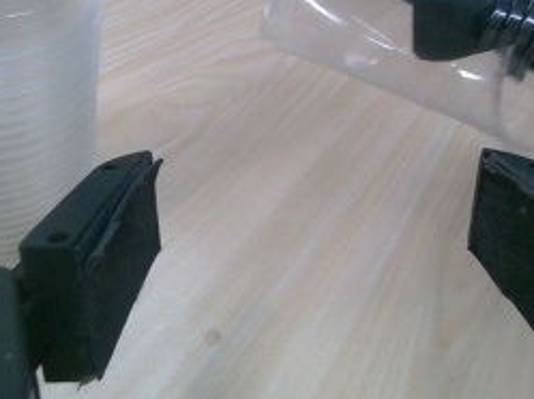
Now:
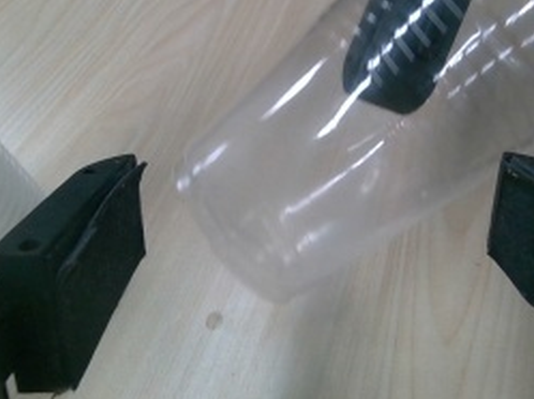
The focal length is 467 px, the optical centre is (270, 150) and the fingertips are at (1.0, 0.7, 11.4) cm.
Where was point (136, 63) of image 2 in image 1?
[197, 67]
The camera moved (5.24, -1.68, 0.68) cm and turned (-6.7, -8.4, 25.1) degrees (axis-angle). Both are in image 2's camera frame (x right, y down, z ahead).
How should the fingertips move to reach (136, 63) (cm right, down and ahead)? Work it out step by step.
Match in image 1: (197, 67)
Lens distortion: small
Corrected for the turn = (197, 67) rotated by (6.7, 8.4, -25.1) degrees = (223, 38)
Parallax in x = 223 − 136 = 87 px
Pixels from centre = 223 − 270 = -47 px
Depth = (focal length × move right − pixels from centre × move ahead) ÷ parallax = (467 × 5.24 − (-47) × 0.68) ÷ 87 = (2447.08 − (-31.96)) ÷ 87 = 2479.04 ÷ 87 = 28.5 cm
Right of the camera = (x − centre x) × depth ÷ focal length = (136 − 270) × 28.5 ÷ 467 = -8.2 cm
Down from the camera = (y − centre y) × depth ÷ focal length = (63 − 150) × 28.5 ÷ 467 = -5.3 cm
Offset = (right, down, depth) − fingertips = (-8.2, -5.3, 28.5) − (1.0, 0.7, 11.4) = (-9.2, -6.0, 17.1) cm
Is that point where the fingertips would close? no
